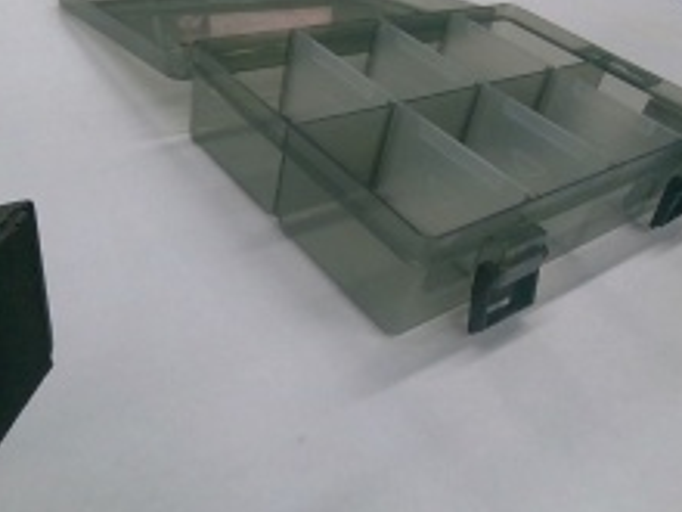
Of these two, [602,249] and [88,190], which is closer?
[88,190]

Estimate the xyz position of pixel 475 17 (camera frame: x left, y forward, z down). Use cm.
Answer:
(-6.8, 33.5, -12.1)

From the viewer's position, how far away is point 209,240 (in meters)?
0.226

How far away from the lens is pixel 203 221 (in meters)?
0.232

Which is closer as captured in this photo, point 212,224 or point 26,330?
point 26,330

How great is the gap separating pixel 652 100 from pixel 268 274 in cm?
20.4

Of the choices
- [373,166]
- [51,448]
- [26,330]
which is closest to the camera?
[26,330]

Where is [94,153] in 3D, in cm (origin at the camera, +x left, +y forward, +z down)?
(9.4, 24.9, -3.9)

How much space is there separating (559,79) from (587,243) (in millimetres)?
77

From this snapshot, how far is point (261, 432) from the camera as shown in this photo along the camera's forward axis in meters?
0.174

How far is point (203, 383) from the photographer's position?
181 mm

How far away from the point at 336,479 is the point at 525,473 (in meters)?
0.051

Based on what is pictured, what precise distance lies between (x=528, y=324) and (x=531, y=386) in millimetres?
27

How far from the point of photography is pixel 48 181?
0.761 ft

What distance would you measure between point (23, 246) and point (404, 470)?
121mm

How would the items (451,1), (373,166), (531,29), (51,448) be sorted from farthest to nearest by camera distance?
(451,1) → (531,29) → (373,166) → (51,448)

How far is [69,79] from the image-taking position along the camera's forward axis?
287mm

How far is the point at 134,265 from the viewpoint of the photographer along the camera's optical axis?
0.686 feet

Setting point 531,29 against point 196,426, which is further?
point 531,29

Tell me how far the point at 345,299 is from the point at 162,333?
5.9cm

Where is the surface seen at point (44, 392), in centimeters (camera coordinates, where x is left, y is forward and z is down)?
(7.5, 16.9, 3.5)

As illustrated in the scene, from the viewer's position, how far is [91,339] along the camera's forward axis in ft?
0.605

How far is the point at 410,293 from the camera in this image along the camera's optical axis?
0.647ft
